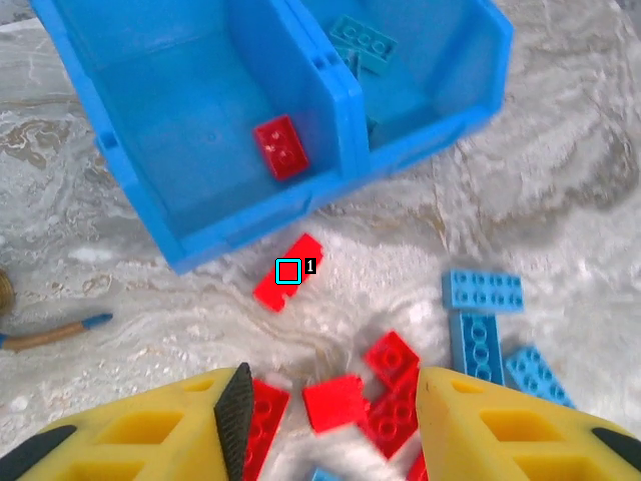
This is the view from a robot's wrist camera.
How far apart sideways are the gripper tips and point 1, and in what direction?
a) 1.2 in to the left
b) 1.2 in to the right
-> a)
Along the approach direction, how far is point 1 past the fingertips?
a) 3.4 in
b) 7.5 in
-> b)
